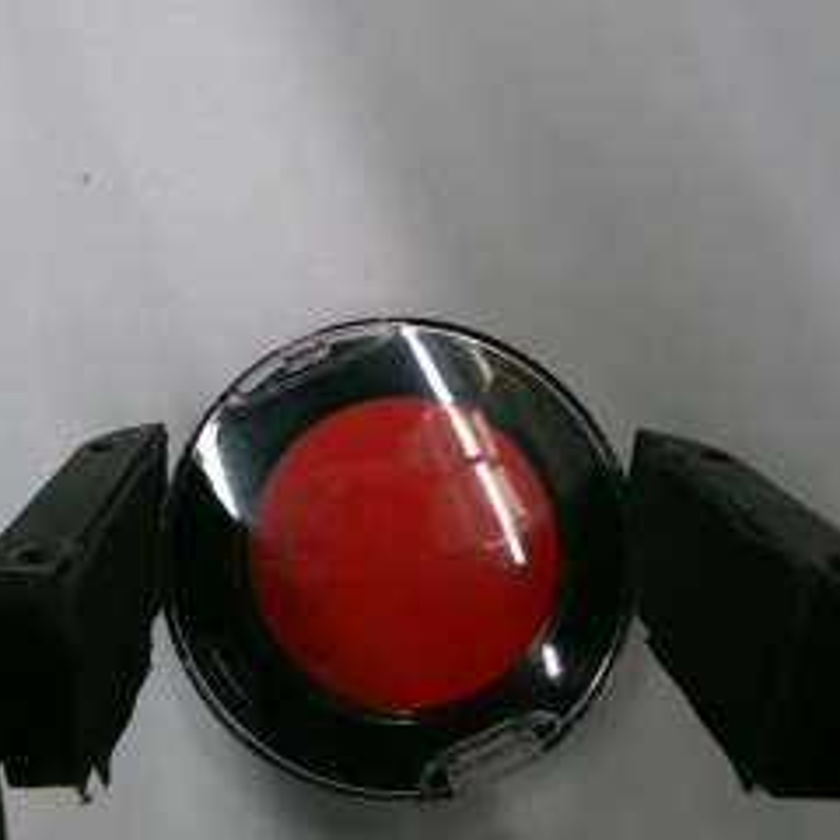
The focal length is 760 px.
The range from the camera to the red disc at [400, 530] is 8 cm.
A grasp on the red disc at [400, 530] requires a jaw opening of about 3 cm.
